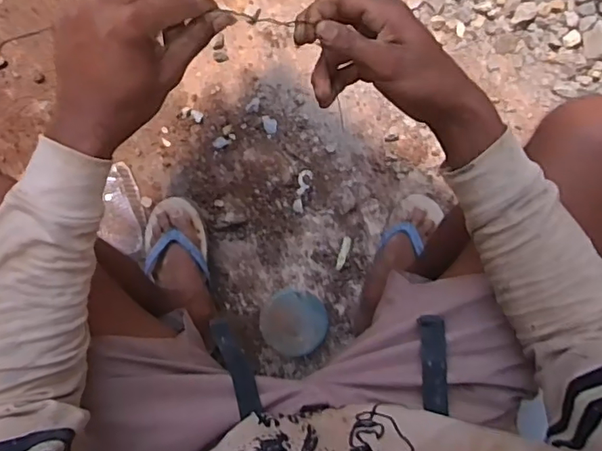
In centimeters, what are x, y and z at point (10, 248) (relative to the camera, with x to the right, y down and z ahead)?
(-20.8, 1.7, 36.8)

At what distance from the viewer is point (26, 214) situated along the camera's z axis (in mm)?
370

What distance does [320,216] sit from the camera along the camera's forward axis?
95.2 cm

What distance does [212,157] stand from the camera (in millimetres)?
934

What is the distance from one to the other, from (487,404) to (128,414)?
0.35m

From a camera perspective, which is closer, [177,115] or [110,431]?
[110,431]

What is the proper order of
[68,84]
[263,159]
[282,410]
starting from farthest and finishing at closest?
[263,159]
[282,410]
[68,84]

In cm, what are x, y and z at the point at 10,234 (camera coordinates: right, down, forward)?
(-21.2, 0.6, 37.3)

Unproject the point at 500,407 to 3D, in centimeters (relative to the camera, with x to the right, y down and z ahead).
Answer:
(19.7, 18.1, 55.0)

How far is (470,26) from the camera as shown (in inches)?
38.33

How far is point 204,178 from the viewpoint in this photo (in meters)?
0.93

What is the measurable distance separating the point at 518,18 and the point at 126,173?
743 mm

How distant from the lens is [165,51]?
0.36m

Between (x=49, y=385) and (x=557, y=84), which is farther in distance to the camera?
(x=557, y=84)

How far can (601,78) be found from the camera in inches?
38.39

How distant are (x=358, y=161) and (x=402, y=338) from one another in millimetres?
447

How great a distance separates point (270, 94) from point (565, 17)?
0.53 m

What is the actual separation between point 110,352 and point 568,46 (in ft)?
3.00

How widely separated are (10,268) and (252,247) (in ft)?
1.88

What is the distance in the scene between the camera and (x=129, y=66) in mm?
343

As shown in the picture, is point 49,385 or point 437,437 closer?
point 49,385

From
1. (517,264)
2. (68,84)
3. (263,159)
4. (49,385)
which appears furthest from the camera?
(263,159)

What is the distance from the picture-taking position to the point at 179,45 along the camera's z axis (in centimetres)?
36.6
